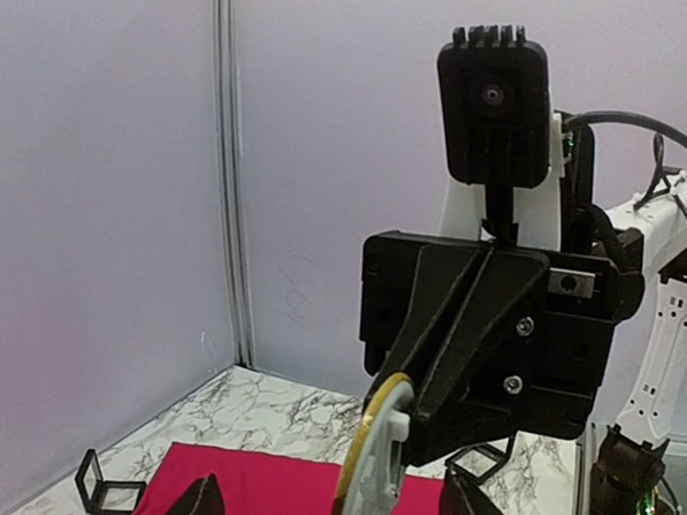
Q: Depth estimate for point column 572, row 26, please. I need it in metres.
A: Maybe 0.552 metres.
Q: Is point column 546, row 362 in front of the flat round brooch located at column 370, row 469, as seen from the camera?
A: Nope.
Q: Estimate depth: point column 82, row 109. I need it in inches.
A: 23.2 inches.
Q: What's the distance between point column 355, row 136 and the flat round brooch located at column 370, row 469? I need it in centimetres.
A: Just about 72.5 centimetres.
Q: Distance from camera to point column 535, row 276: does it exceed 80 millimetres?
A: Yep.
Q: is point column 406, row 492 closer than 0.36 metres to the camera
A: Nope.
